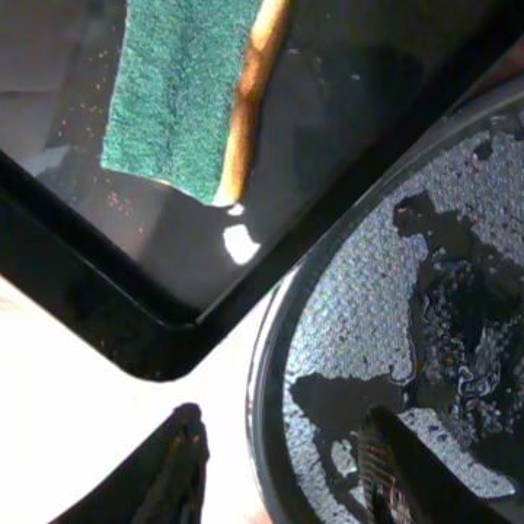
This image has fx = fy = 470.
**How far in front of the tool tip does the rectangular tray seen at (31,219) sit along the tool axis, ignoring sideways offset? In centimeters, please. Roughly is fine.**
In the gripper's forward direction, the gap from the tips to the rectangular tray seen at (31,219) measures 14 centimeters.

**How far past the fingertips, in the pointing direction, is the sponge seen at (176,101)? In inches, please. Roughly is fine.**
Depth-wise, along the approach, the sponge seen at (176,101) lies in front of the fingers by 4 inches.

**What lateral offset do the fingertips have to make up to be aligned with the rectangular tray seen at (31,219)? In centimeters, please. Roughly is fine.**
The lateral move that lines the hand up with the rectangular tray seen at (31,219) is 12 centimeters left.

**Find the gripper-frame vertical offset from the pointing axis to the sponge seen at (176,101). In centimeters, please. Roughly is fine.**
The up/down move of the end effector in its own frame that lines it up with the sponge seen at (176,101) is 5 centimeters up.

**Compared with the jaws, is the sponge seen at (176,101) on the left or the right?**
With the gripper as reference, the sponge seen at (176,101) sits to the left.

